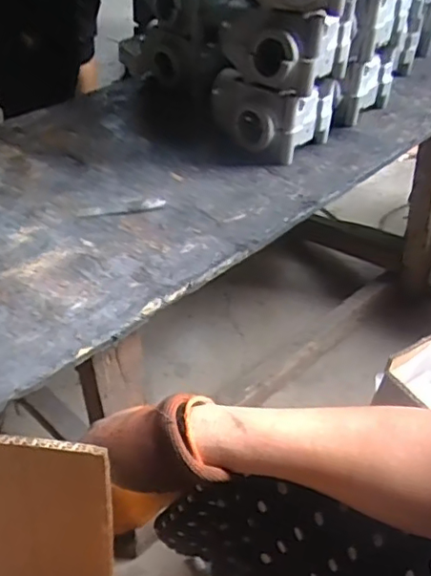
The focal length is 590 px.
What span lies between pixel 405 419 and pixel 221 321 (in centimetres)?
85.8

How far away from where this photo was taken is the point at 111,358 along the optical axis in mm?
612

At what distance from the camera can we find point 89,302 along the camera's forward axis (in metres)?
0.56

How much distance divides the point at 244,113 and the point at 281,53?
0.285 feet

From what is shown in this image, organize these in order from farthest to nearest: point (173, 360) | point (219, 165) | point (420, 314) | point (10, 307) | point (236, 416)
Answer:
point (420, 314), point (173, 360), point (219, 165), point (10, 307), point (236, 416)

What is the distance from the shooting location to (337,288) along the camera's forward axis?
1.37 m

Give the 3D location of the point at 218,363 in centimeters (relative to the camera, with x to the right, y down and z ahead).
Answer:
(0.6, 15.0, 116.2)

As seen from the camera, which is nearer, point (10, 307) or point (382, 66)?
point (10, 307)

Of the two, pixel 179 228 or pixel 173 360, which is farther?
pixel 173 360

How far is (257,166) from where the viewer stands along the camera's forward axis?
0.78m

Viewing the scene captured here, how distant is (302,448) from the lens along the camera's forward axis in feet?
1.21

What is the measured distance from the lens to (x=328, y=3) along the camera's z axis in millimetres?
697

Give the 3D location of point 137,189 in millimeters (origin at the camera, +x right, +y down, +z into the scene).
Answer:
(-95, -118, 720)

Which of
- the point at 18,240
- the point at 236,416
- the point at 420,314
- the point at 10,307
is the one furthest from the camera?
the point at 420,314

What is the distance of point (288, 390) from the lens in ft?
3.64

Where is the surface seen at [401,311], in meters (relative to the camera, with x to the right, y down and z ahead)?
(0.392, 0.052, 1.264)

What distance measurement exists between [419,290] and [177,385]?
0.56 meters

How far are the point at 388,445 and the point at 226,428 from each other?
3.99 inches

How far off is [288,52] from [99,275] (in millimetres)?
337

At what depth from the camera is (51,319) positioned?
0.53 metres

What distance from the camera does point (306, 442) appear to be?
0.37 meters

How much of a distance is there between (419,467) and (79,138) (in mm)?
647
